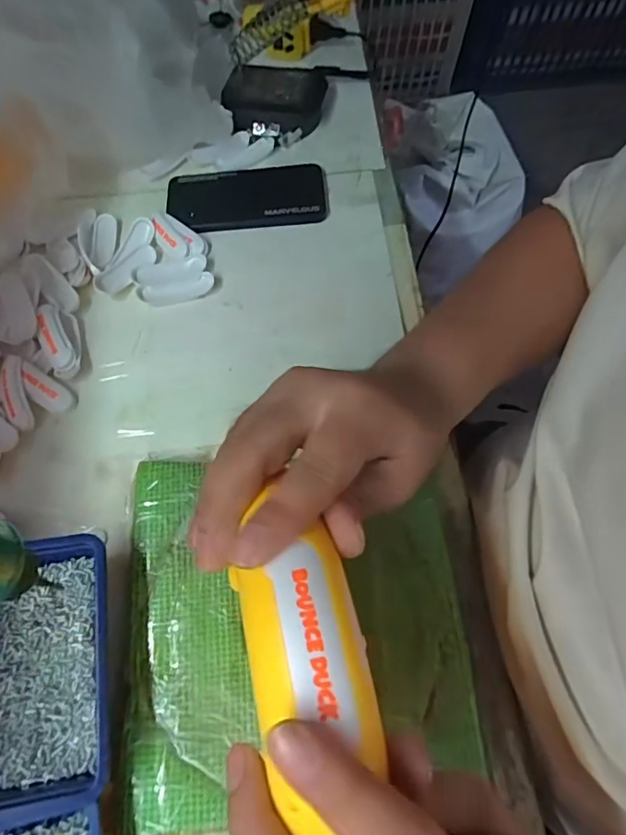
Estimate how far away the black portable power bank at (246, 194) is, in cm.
51.9
